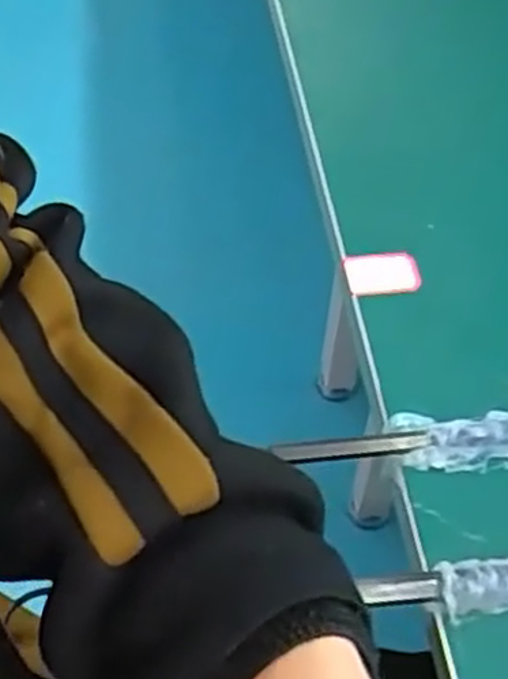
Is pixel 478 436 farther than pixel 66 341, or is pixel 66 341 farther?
pixel 478 436

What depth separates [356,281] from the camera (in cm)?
45.5

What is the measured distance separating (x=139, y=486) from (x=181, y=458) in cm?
1.4

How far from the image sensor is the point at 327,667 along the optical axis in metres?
0.221

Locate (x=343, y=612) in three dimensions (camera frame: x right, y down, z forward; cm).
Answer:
(2.2, 6.9, 23.7)

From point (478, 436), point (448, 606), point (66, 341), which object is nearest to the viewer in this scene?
point (66, 341)

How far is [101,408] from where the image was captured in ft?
0.898

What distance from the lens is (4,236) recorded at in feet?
0.968

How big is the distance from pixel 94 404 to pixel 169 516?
51 millimetres

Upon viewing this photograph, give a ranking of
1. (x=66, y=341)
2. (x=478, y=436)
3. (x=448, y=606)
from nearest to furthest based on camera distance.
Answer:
(x=66, y=341) → (x=448, y=606) → (x=478, y=436)

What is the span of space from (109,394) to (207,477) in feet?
0.153

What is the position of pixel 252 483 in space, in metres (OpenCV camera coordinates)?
(-0.001, 0.040, 0.259)

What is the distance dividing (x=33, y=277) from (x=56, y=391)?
3.7 centimetres

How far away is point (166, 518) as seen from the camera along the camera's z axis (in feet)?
0.787

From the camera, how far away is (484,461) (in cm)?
39.8

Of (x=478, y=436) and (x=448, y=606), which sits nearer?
(x=448, y=606)

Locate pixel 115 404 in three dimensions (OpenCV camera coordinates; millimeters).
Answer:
(-42, 19, 273)

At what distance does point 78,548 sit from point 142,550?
0.019m

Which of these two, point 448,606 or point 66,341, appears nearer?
point 66,341

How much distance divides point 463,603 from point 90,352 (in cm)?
17.7

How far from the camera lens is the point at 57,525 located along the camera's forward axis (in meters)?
0.245

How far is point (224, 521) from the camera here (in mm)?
245

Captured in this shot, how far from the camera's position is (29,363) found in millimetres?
280
